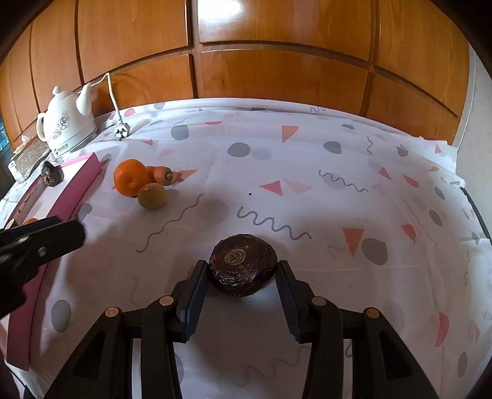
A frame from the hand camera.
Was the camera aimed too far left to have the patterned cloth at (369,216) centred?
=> yes
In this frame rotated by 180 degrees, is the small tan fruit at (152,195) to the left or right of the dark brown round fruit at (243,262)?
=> right
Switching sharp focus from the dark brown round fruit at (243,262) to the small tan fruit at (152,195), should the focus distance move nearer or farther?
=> farther
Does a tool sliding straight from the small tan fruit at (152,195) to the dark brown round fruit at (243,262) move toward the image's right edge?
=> yes
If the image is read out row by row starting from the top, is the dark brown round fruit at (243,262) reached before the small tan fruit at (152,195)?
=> no
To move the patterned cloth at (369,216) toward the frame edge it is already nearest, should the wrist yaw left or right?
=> left
